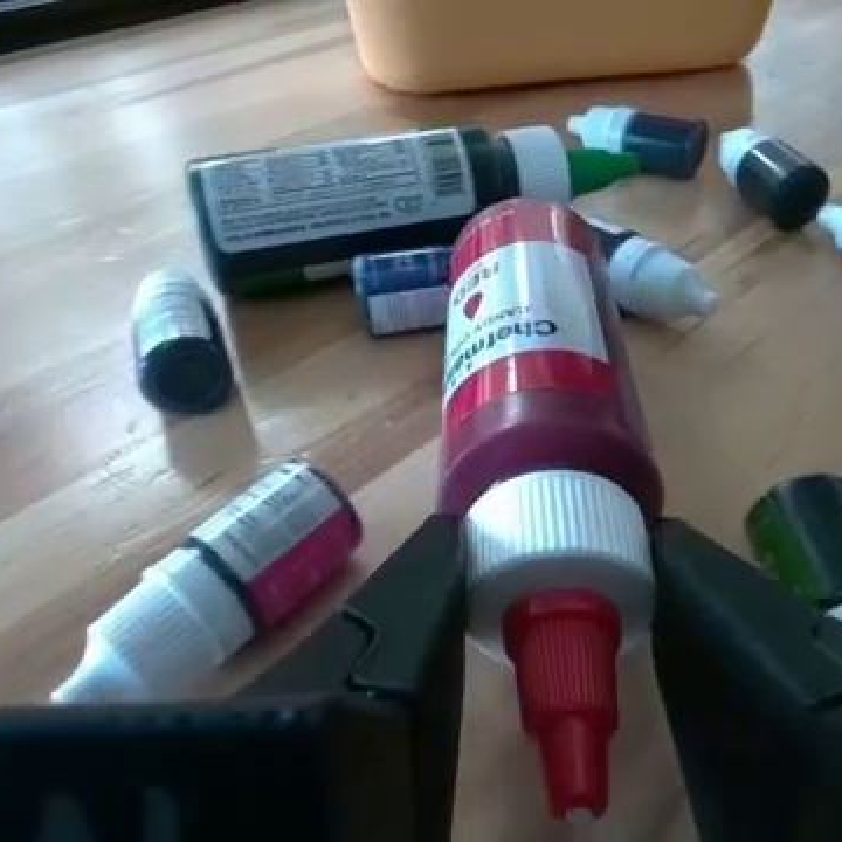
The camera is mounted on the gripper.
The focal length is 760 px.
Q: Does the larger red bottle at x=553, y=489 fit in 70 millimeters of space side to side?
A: Yes
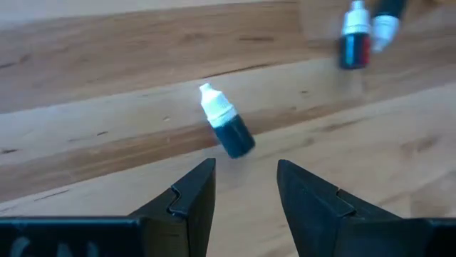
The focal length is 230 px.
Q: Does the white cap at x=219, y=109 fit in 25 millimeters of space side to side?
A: Yes
